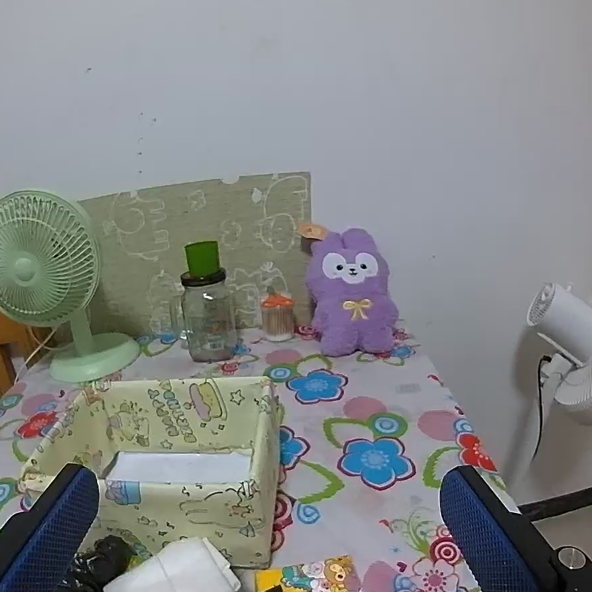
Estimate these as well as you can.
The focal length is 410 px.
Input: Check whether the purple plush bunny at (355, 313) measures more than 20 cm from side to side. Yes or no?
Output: No.
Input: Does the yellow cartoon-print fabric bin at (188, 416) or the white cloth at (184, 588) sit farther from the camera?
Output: The yellow cartoon-print fabric bin.
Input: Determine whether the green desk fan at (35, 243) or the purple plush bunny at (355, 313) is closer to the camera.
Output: The green desk fan.
